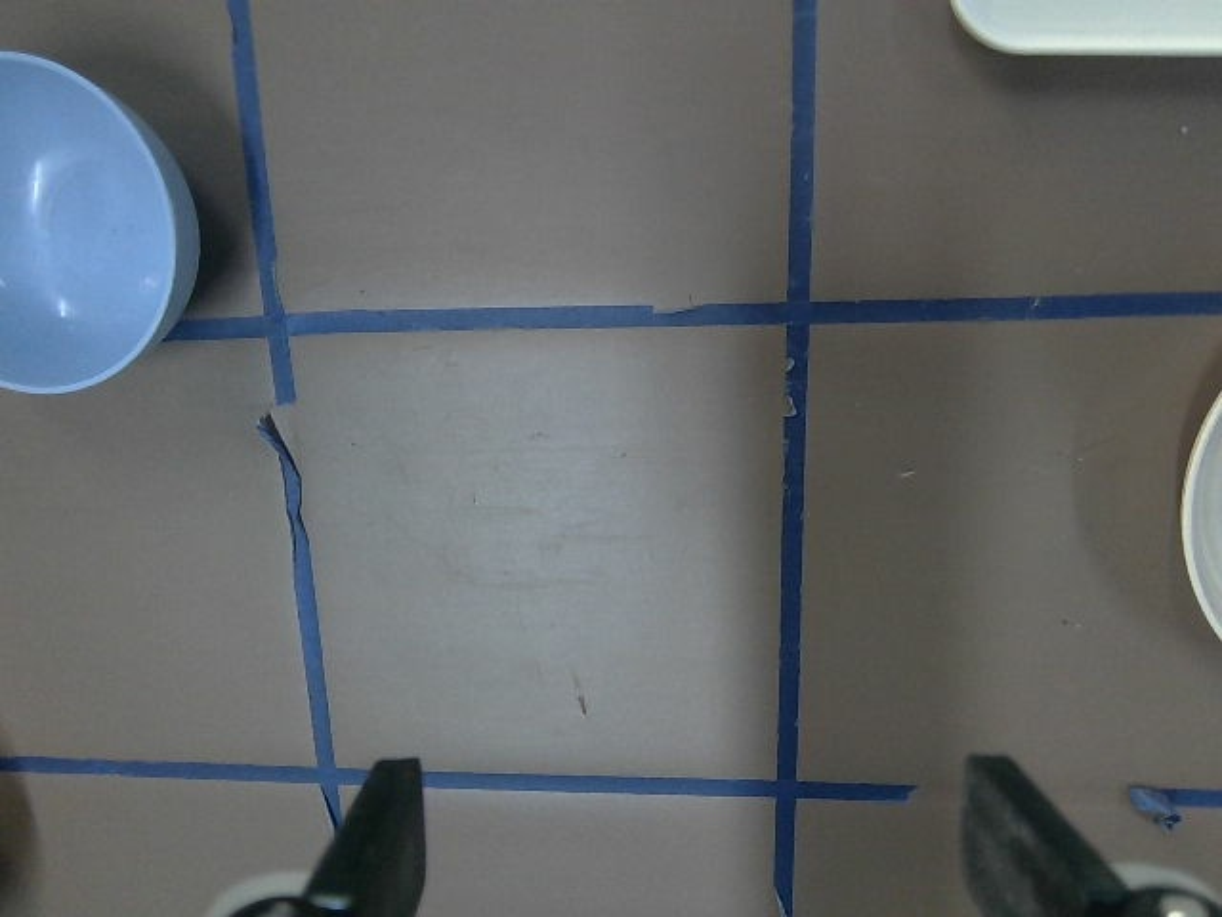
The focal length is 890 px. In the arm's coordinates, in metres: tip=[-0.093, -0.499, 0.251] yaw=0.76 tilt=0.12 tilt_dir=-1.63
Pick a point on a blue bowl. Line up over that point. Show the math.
Blue bowl: at (100, 230)
Where the gripper would land: (694, 477)
Gap right in the image ~ -0.268 m
Gap up in the image ~ 0.119 m
Image right, in the arm's axes = (cos(yaw), sin(yaw)) = (cos(0.76), sin(0.76)) = (0.725, 0.689)
Image up, in the arm's axes = (-sin(yaw), cos(yaw)) = (-0.689, 0.725)
Move = gap right * image right + gap up * image up = -0.268 * (0.725, 0.689) + 0.119 * (-0.689, 0.725) = (-0.276, -0.098) m
Goal = tip + move = (-0.093, -0.499) + (-0.276, -0.098) = (-0.369, -0.597) m
Length of the move = sqrt((-0.276)**2 + (-0.098)**2) = 0.293 m
Lined up before moving (within 0.02 m)? 0.293 >= 0.02, so no
